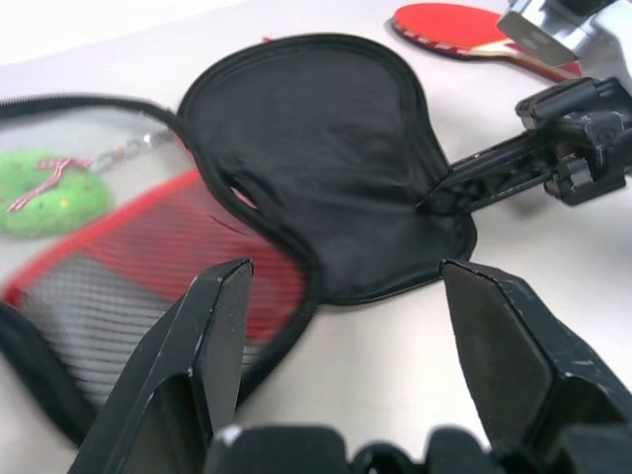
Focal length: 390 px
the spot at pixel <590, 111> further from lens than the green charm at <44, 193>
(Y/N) N
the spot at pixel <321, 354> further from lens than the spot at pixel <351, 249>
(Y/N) N
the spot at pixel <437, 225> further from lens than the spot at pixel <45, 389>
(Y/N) Y
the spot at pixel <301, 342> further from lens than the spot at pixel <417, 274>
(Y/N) N
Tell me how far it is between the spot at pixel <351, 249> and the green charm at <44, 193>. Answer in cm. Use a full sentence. Between the spot at pixel <351, 249> and the green charm at <44, 193>, the distance is 19.2 cm.
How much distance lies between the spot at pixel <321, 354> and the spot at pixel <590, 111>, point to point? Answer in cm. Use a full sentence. The spot at pixel <321, 354> and the spot at pixel <590, 111> sit about 16.8 cm from each other.
